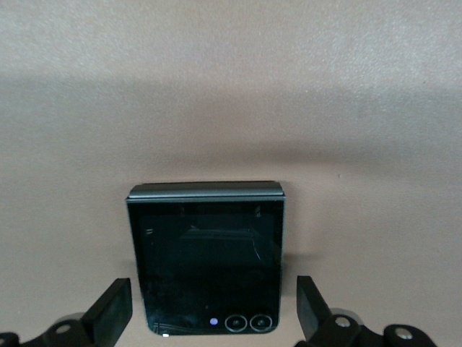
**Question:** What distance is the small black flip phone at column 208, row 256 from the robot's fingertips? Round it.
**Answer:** 4 cm

